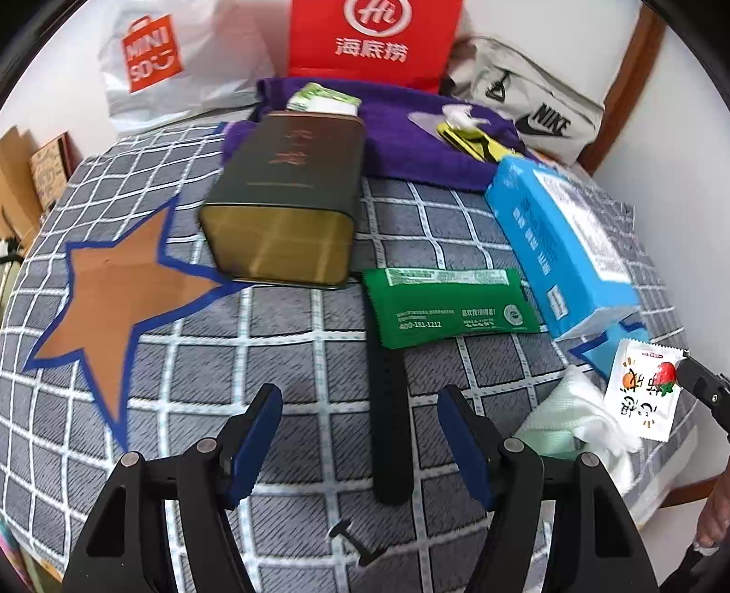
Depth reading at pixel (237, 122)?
8.0 inches.
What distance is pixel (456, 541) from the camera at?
4.0 inches.
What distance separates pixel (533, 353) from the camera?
6.6 inches.
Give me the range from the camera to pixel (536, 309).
7.6 inches.
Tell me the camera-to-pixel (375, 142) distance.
8.3 inches.
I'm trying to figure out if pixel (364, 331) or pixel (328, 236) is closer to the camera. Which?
Pixel (328, 236).
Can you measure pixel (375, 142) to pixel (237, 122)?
5.0 inches.
